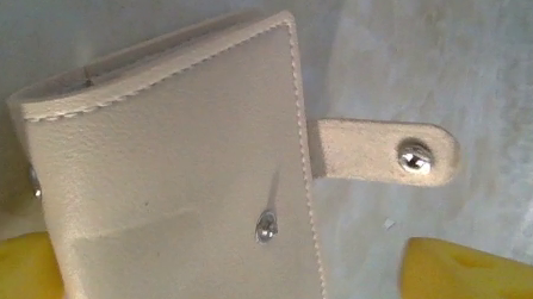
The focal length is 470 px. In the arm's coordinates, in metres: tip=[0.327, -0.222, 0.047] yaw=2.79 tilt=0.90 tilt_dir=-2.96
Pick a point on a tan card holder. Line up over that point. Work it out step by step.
Tan card holder: pixel (168, 150)
Going straight down, the gripper lands at: (189, 244)
Error right in the image: about -0.007 m
Error up in the image: about 0.022 m
Image right, in the arm's axes = (cos(yaw), sin(yaw)) = (cos(2.79), sin(2.79)) = (-0.939, 0.344)
Image up, in the arm's axes = (-sin(yaw), cos(yaw)) = (-0.344, -0.939)
Move = error right * image right + error up * image up = -0.007 * (-0.939, 0.344) + 0.022 * (-0.344, -0.939) = (-0.001, -0.023) m
New position = tip + move = (0.327, -0.222) + (-0.001, -0.023) = (0.326, -0.245) m
Distance to move = sqrt((-0.001)^2 + (-0.023)^2) = 0.023 m
Lined up already (within 0.02 m)? 0.023 >= 0.02, so no
